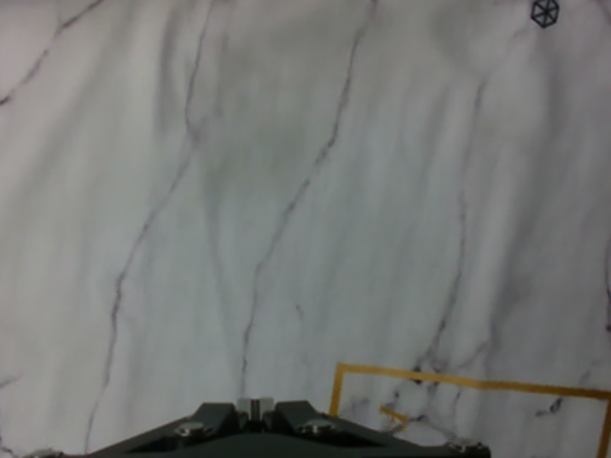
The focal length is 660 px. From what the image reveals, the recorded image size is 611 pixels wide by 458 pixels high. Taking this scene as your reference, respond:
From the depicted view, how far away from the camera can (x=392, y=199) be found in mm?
411

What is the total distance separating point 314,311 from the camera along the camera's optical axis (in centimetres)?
42.0

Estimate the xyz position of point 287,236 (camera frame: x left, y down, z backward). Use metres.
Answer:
(0.011, 0.005, -0.415)

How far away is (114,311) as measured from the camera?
42.1cm

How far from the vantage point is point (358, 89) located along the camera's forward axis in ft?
1.322

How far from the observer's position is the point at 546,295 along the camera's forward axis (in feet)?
1.368

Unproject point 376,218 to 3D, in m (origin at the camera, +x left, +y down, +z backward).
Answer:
(-0.043, -0.006, -0.413)

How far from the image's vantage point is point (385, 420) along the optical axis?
0.427 m

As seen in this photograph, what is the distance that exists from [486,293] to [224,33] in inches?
8.87

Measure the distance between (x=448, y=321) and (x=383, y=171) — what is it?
102 mm

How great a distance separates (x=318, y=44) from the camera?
400 mm

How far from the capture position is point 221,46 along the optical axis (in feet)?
1.314

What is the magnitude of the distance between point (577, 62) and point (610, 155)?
5.8cm

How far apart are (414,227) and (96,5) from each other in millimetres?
236

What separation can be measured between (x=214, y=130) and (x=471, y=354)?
0.694 feet

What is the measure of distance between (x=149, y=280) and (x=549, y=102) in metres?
0.266

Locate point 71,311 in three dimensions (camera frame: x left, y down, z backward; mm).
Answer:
(150, 53, -421)

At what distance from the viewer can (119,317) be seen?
42.1cm
